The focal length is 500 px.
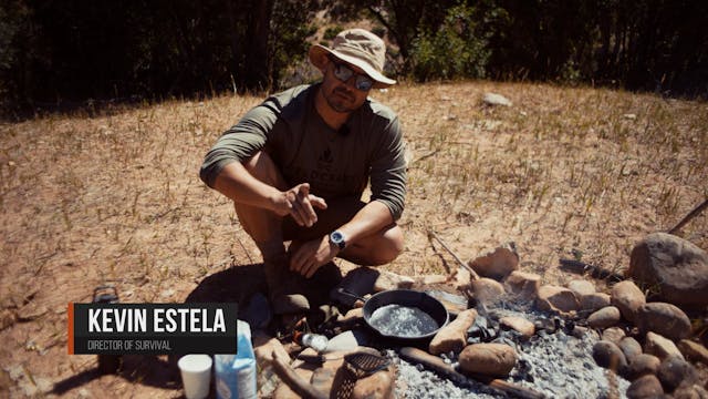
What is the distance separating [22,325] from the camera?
9.88 ft

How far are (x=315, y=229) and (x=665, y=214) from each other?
3.20 metres

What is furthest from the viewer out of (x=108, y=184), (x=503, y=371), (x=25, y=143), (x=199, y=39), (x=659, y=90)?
(x=199, y=39)

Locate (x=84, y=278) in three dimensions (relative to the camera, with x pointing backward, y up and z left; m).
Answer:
(-3.42, -0.54, 1.84)

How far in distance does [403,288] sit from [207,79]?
10798mm

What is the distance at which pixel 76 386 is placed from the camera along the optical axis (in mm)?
2547

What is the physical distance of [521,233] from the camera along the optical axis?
13.7ft

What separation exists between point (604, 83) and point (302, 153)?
35.0ft

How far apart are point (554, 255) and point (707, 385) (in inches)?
56.6

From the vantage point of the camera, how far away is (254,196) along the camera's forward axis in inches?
112

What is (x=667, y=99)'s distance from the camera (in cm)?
874

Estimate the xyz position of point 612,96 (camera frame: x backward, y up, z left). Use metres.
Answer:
(-8.38, 1.71, -4.31)

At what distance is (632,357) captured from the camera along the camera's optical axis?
2.71 metres

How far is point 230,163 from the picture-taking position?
9.38 ft

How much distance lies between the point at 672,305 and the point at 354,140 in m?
2.18

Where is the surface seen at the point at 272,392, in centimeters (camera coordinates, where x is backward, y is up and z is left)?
(-249, -96, 40)

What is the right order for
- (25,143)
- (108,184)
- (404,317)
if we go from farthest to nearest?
1. (25,143)
2. (108,184)
3. (404,317)

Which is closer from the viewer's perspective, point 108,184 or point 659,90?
point 108,184

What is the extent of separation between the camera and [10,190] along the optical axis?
471 cm

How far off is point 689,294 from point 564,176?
2.28 m

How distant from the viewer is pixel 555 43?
46.1 feet
